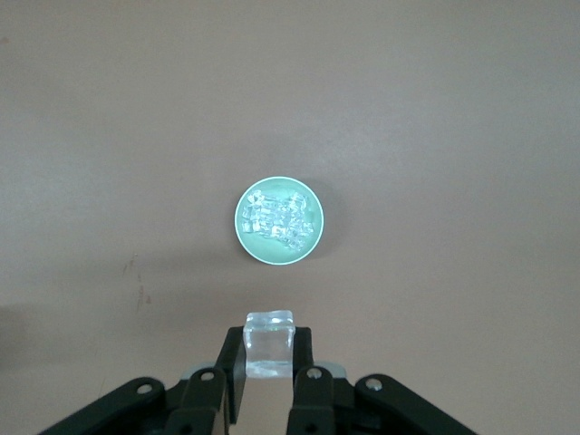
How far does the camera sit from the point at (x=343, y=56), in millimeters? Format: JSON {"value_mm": 563}
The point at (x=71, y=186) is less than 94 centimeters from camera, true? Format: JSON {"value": true}
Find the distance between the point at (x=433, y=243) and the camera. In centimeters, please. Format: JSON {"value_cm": 58.9}
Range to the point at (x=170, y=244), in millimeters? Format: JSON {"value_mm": 586}
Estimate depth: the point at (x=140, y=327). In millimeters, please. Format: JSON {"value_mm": 598}
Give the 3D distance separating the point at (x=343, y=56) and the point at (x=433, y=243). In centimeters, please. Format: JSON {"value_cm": 34.2}
